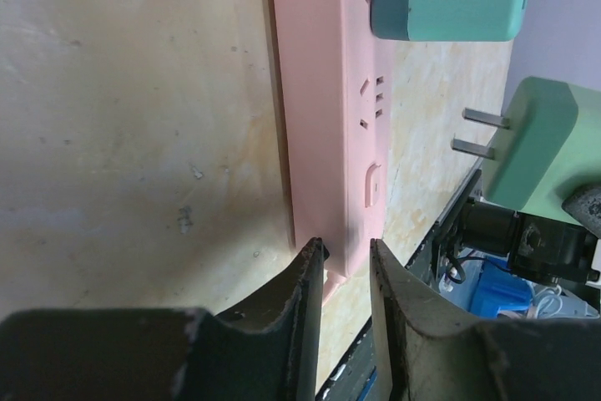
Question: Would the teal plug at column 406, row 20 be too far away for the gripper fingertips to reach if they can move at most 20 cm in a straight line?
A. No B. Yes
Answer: A

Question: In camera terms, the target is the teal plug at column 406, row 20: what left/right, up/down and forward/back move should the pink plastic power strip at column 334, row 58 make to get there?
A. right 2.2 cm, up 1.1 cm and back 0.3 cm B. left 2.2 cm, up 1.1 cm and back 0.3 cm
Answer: A

